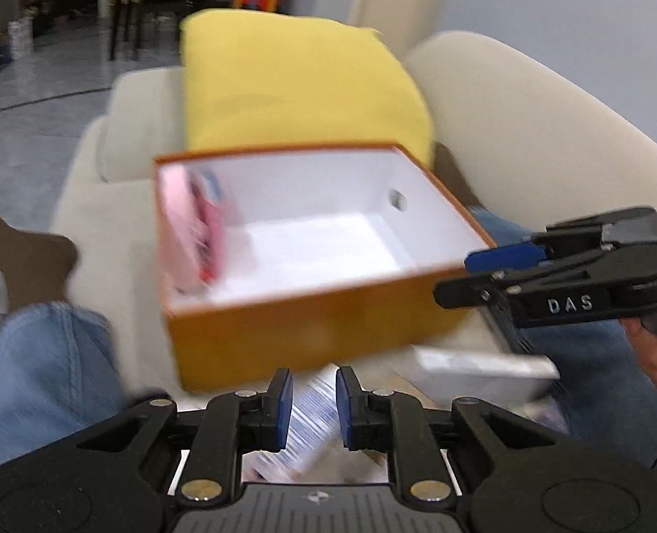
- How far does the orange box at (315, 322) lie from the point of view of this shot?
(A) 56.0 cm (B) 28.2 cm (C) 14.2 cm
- (B) 28.2 cm
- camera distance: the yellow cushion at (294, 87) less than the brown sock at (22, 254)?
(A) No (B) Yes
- (A) No
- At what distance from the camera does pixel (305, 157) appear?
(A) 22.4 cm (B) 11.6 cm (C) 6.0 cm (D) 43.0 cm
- (D) 43.0 cm
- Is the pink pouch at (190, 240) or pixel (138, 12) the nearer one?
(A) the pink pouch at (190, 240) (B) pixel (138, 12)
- (A) the pink pouch at (190, 240)
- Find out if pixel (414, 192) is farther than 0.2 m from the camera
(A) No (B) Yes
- (B) Yes
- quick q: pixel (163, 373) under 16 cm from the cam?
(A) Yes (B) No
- (B) No
